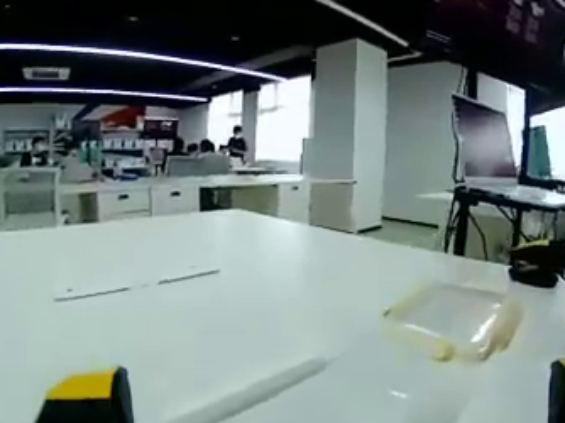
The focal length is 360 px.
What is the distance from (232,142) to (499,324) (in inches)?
214.53

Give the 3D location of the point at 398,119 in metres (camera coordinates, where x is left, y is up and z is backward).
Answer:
(-1.725, 1.402, -5.067)

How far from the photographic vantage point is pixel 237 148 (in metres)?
5.64

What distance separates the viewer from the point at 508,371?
282mm

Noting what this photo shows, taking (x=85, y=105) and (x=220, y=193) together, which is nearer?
(x=220, y=193)

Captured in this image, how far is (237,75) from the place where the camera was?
19.023 feet

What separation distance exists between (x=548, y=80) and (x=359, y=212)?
12.193 feet

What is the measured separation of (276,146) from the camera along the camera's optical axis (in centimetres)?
601.5

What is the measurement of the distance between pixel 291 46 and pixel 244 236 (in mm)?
4830

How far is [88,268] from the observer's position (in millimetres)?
605

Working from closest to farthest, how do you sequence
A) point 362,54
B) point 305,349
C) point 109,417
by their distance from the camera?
point 109,417, point 305,349, point 362,54

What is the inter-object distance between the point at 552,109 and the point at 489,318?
1359mm

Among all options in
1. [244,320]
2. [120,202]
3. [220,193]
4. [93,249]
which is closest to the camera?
[244,320]

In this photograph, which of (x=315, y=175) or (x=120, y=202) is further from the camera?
(x=315, y=175)

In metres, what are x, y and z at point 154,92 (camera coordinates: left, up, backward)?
(2.495, 2.219, -6.249)

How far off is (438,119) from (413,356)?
4.96 metres

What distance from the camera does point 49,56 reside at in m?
4.63

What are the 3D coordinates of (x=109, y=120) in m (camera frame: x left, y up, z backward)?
(3.302, 1.638, -5.991)

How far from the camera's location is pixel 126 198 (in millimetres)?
2347

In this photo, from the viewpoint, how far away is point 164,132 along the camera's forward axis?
533.3cm

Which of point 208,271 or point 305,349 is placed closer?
point 305,349

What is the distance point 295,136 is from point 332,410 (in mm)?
5720

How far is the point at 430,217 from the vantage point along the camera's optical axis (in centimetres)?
477.8
